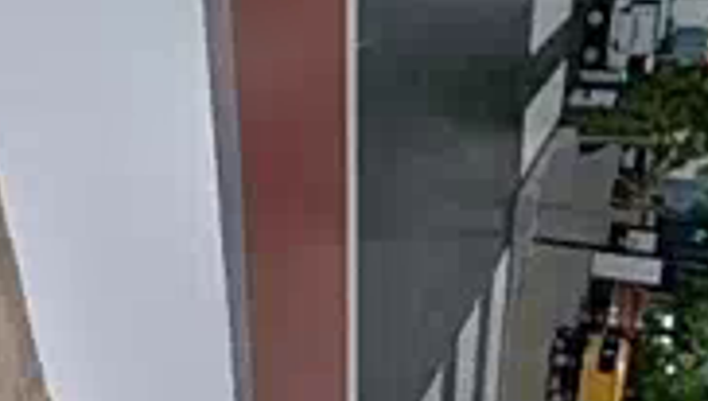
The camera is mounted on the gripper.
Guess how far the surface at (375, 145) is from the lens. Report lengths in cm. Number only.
347.7
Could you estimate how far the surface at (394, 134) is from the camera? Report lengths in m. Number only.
3.716
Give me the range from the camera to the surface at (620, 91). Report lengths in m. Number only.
9.115
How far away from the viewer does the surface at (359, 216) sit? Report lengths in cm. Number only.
340.8
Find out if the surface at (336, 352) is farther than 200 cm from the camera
Yes.
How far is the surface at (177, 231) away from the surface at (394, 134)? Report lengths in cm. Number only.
325.4
